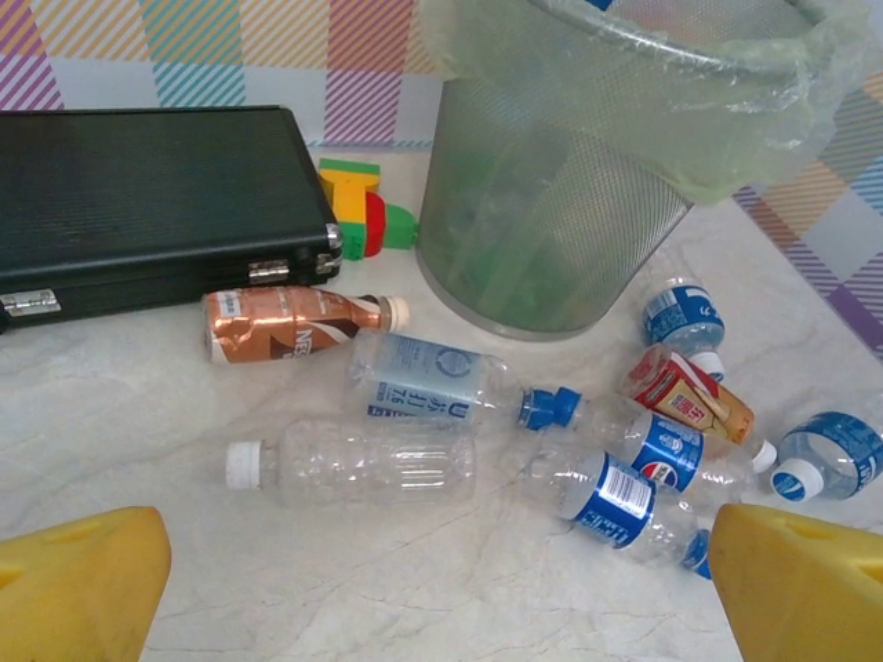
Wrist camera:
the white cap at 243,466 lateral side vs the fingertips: left
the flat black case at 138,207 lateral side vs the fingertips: left
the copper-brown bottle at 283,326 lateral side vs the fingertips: left
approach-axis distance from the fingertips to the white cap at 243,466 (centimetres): 20
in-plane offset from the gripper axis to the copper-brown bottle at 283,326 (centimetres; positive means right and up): -11, -10
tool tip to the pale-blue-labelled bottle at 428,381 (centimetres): 30
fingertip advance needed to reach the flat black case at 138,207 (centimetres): 36
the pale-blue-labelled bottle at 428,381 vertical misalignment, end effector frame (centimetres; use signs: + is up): -13
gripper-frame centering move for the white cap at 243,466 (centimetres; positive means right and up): -12, -15
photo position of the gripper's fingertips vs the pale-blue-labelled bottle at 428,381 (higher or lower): lower
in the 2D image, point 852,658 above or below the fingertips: below
